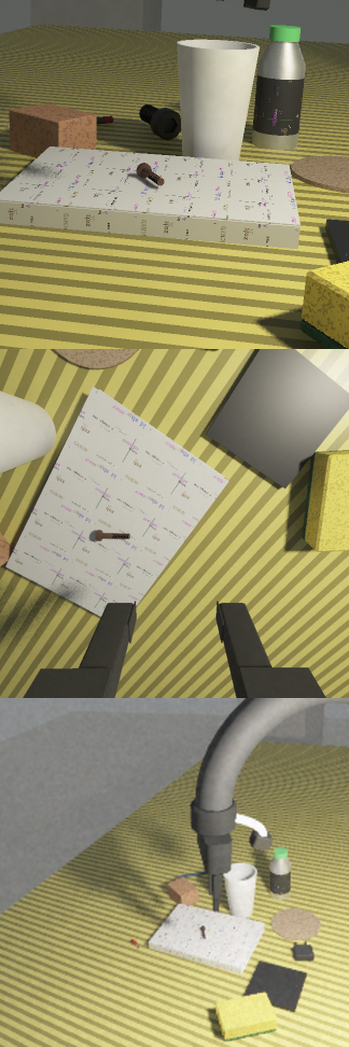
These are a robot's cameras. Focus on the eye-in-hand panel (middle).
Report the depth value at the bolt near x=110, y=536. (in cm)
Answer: 25.4 cm
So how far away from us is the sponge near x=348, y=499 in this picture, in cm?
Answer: 22.1 cm
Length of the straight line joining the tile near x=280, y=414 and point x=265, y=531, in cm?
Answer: 11.5 cm
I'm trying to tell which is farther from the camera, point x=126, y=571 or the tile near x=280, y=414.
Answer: point x=126, y=571
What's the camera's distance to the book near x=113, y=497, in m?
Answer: 0.249 m
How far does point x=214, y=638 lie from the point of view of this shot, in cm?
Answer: 32.5 cm
